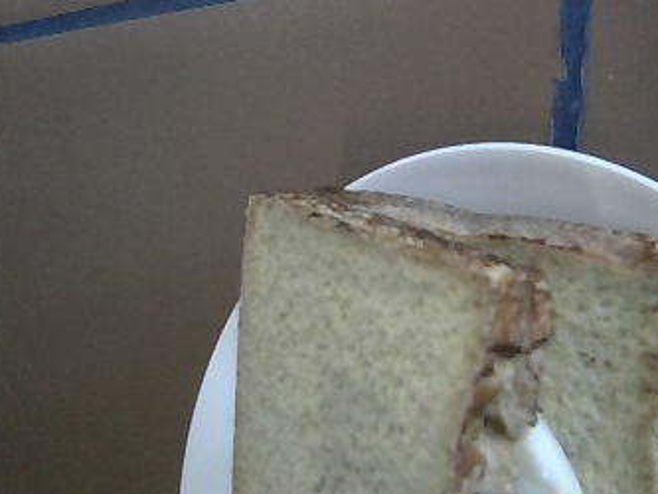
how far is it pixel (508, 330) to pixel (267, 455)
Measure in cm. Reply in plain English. Taking depth into account, pixel (508, 330) and pixel (267, 455) are 7.9 cm apart.
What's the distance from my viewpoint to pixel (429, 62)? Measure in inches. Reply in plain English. Relative to the camera, pixel (429, 62) sits at a depth of 11.3 in.
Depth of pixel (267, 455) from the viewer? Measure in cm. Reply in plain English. Measured from the camera, pixel (267, 455) is 20.9 cm away.
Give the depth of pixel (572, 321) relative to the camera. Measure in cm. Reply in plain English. The distance between the lens and pixel (572, 321) is 20.1 cm.
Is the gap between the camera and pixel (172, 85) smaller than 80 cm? Yep.
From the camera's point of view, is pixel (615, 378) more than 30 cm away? Nope.
